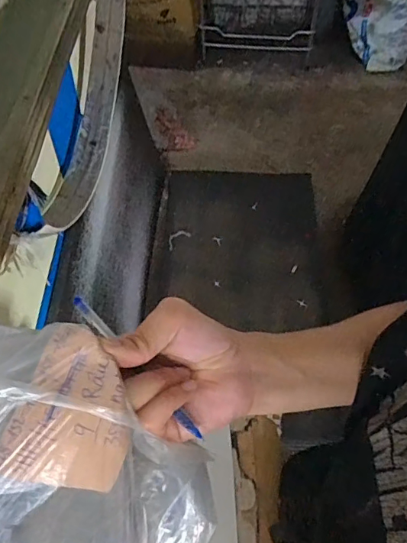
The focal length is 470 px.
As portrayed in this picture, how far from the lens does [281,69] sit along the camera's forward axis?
8.670 feet

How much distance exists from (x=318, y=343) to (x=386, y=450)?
0.305 ft

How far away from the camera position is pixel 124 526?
0.885 feet

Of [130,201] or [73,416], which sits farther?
[130,201]

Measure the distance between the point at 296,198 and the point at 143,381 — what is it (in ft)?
6.020

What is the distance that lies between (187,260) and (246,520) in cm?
142.2

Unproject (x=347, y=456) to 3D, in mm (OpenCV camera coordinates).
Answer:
(124, 161, 377)

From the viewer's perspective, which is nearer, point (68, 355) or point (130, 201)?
point (68, 355)

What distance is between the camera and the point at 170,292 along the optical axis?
190.4cm

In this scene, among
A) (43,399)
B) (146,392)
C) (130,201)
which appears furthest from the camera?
(130,201)

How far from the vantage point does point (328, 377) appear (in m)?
0.350

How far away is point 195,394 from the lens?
0.298 m

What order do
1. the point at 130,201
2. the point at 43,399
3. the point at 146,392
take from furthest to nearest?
1. the point at 130,201
2. the point at 146,392
3. the point at 43,399

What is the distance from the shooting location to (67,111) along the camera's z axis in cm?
122.6

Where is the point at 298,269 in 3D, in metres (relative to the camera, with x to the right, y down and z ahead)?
(0.374, 0.018, 1.823)

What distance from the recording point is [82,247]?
3.974 feet

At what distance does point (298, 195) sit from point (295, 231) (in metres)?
0.227

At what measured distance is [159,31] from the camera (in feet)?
8.750

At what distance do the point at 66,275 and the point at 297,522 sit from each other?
0.791 m

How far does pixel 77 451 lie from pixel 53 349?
6.2 centimetres

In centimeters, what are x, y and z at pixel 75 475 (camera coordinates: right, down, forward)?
(-7.5, 12.3, 26.1)

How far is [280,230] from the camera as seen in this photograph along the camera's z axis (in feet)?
6.281
